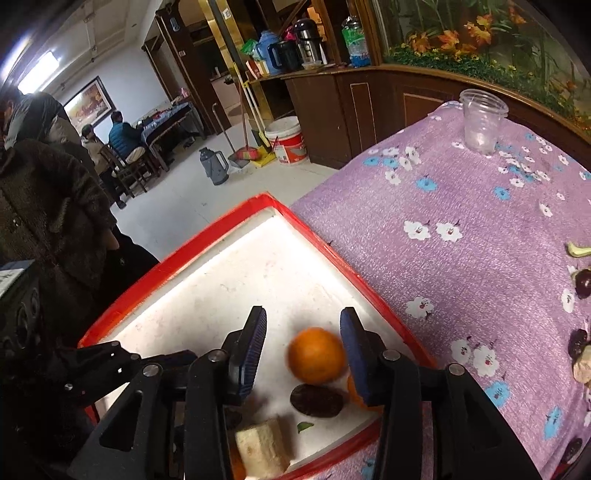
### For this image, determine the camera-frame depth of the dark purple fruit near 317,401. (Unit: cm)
Its depth is about 11.2 centimetres.

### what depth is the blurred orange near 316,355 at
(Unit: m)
It's about 0.114 metres away.

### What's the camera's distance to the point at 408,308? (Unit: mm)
I'd estimate 153 millimetres.

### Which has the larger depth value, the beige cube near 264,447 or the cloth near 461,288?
The cloth is the more distant one.

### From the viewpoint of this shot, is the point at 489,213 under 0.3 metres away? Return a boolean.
True

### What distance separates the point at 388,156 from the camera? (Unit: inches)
It's about 9.8 inches away.

